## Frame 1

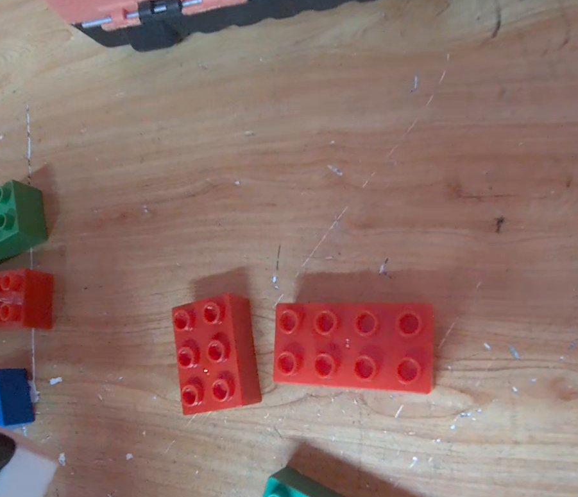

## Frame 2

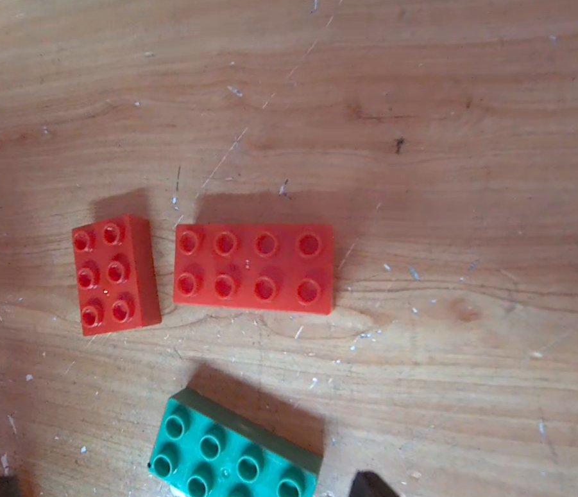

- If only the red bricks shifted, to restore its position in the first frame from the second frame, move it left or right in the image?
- Right
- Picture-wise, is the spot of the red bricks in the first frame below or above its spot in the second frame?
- Below
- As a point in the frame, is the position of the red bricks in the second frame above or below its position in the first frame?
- Above
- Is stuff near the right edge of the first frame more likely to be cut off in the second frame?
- No
